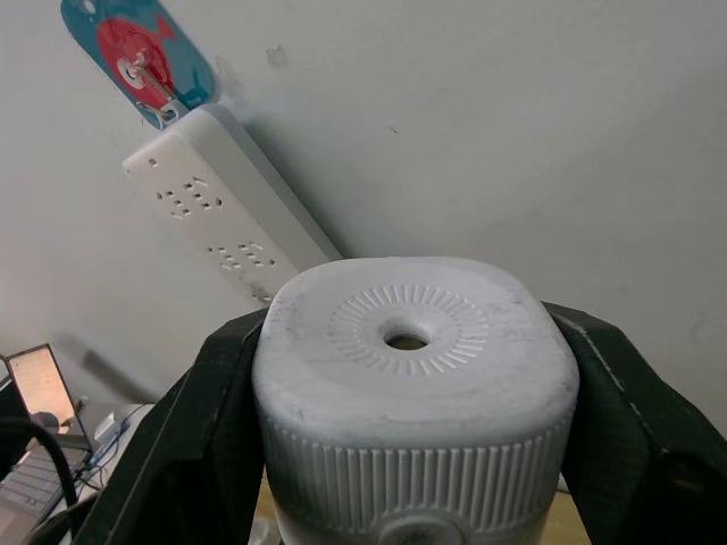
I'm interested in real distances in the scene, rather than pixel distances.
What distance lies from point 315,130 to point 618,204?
15.0cm

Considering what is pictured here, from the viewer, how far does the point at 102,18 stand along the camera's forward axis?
9.52 inches

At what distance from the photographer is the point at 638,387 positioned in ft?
0.209

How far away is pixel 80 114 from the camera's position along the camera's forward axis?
311mm

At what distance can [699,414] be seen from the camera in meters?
0.061

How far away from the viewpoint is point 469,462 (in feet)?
0.203

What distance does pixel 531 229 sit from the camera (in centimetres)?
21.5

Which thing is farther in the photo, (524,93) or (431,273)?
(524,93)

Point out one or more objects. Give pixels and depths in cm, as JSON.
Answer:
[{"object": "heater", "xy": [414, 375], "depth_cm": 7.1}]

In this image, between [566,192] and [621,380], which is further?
[566,192]

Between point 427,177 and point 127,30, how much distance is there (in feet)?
0.602

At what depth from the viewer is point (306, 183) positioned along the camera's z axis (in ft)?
0.872

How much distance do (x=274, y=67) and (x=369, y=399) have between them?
0.203 m

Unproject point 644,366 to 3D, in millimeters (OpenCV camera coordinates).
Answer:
(43, 15, 68)

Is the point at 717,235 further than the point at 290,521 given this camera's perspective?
Yes

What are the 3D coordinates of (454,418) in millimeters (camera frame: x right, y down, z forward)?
(13, 21, 62)

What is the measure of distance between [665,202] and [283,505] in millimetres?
182

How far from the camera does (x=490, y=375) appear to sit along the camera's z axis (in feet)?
0.228
